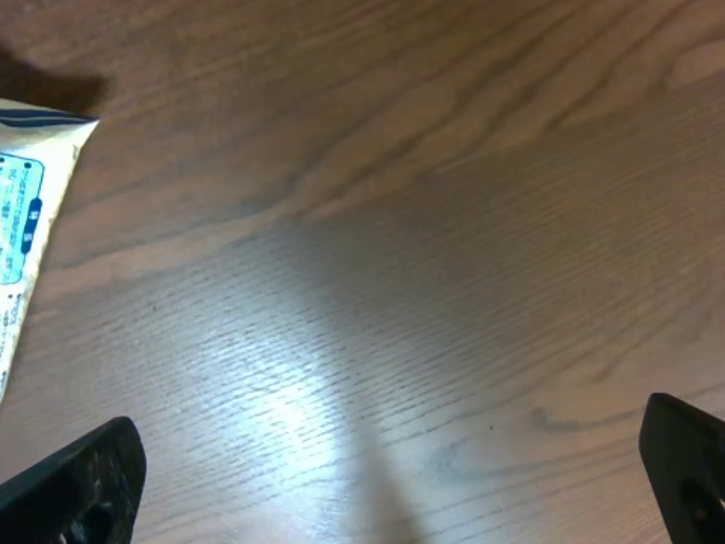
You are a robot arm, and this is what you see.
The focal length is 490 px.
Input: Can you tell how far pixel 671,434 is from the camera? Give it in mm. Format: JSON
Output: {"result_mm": 85}
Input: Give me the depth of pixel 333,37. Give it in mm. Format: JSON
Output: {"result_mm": 241}
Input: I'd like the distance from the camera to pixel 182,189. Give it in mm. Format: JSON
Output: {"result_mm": 253}
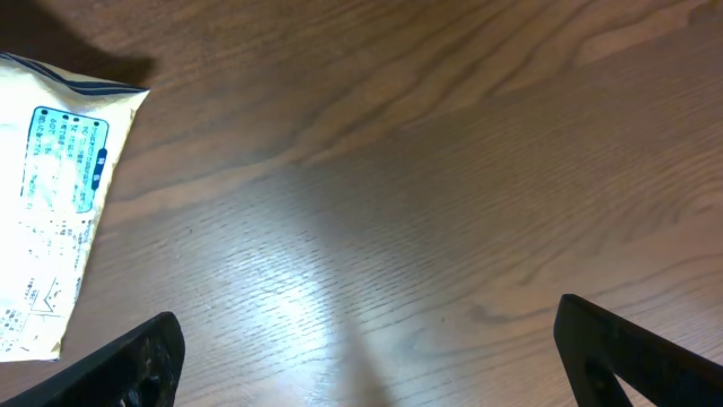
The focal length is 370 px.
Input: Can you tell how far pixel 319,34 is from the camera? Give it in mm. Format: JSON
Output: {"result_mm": 241}
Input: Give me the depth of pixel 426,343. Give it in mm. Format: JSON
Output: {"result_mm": 341}
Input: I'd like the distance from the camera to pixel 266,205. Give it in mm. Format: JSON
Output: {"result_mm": 271}
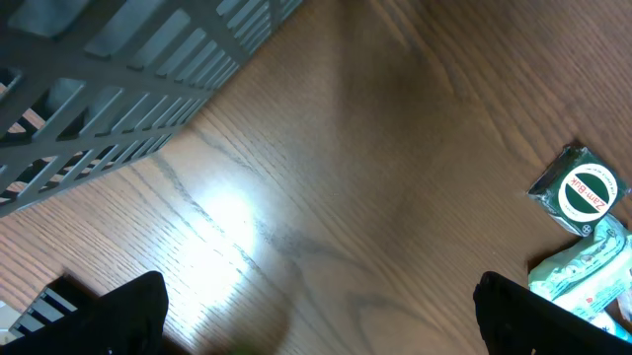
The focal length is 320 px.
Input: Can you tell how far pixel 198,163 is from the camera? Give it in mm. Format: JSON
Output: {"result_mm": 304}
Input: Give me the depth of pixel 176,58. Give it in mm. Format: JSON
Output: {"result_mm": 134}
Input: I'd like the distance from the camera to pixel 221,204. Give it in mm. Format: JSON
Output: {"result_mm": 310}
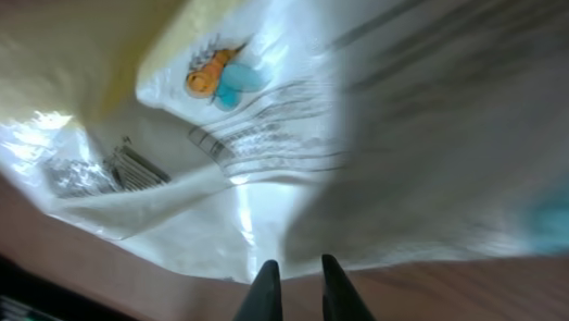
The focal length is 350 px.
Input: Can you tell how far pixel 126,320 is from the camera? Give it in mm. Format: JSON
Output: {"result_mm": 302}
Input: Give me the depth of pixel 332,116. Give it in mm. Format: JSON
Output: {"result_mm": 133}
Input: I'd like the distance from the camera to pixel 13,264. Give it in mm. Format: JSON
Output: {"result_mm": 289}
